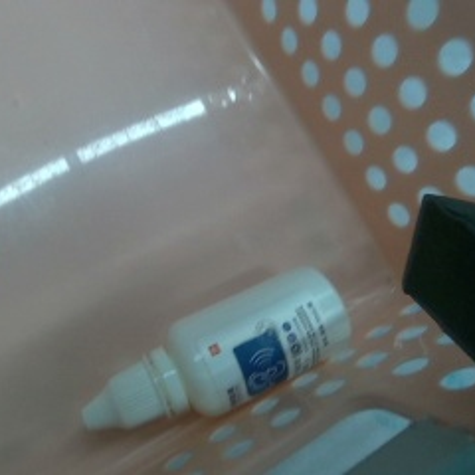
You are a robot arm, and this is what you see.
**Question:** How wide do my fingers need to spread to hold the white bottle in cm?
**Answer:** 2.8 cm

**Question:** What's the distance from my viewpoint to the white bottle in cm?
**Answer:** 12.2 cm

